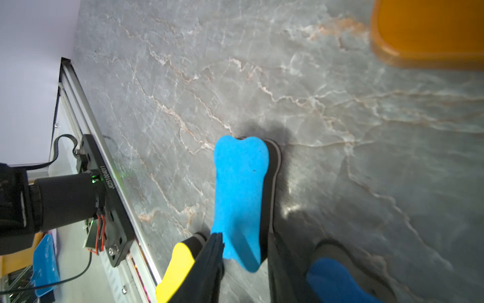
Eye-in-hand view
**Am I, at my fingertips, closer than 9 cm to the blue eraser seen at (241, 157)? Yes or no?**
Yes

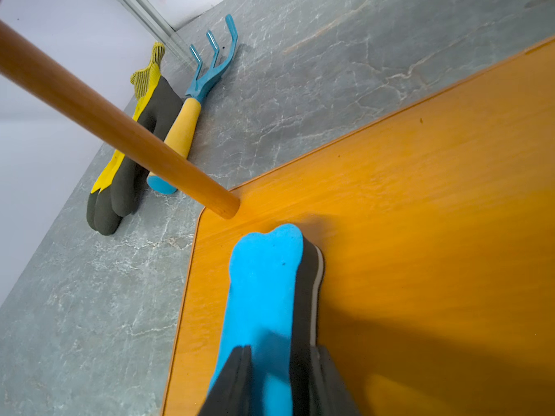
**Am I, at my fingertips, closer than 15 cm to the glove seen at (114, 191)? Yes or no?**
No

